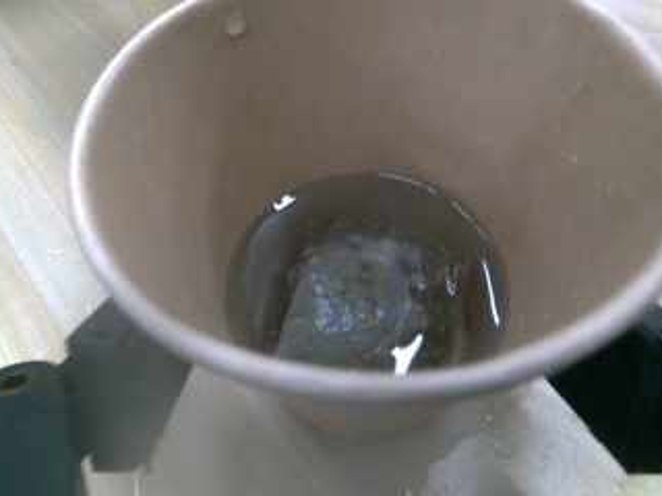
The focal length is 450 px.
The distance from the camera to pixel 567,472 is 106 millimetres.
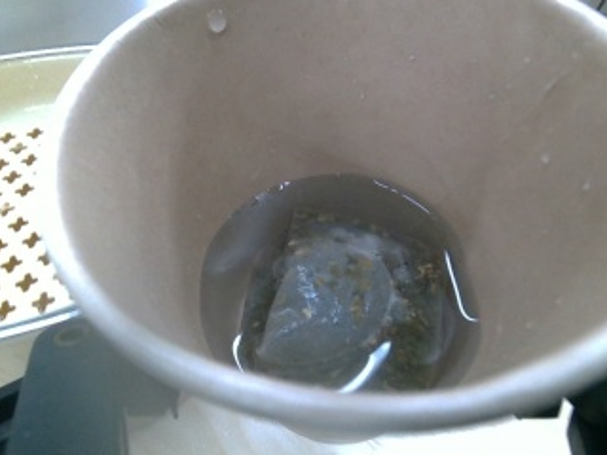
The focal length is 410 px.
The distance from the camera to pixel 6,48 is 191 millimetres.
